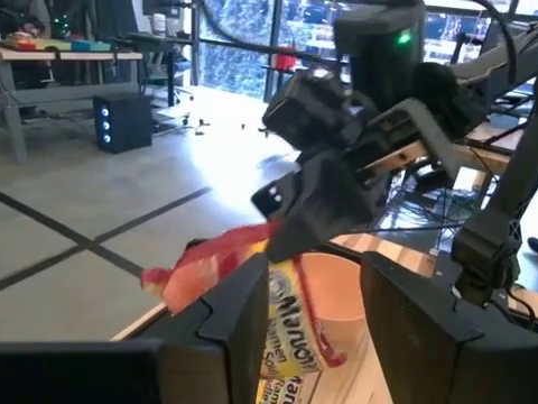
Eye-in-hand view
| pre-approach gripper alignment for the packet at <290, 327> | 0.8 centimeters left / 8.8 centimeters down |
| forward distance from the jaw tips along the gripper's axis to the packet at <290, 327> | 8.4 centimeters |
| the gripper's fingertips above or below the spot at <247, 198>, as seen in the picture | below |
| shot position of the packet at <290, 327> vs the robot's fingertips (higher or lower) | lower |
